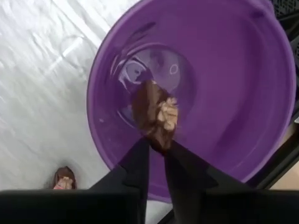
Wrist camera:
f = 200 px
**Question:** how far is the purple bucket @ <237, 81> away from the gripper tips
A: 0.470 m
B: 0.109 m
C: 0.052 m
D: 0.226 m
**Answer:** B: 0.109 m

